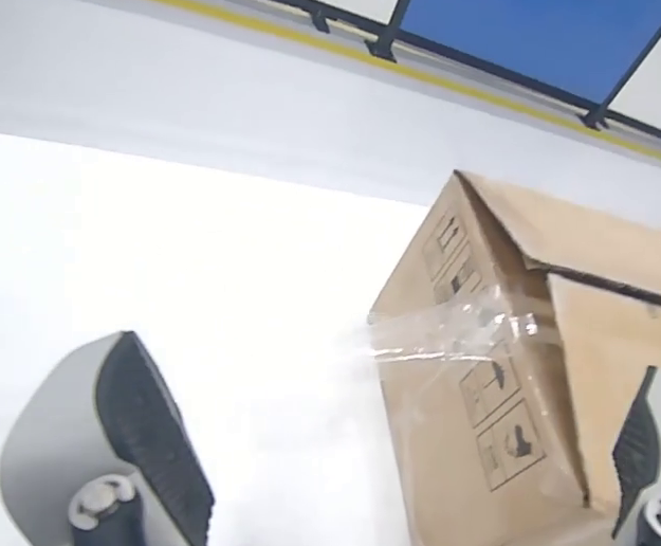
| distance camera to the spot at pixel (435, 103) | 2.44 m |
| relative depth the spot at pixel (359, 70) wrt the spot at pixel (115, 33) | 0.52 m |
| estimated 3D distance, the spot at pixel (632, 175) to the spot at pixel (465, 376) | 3.08 m |
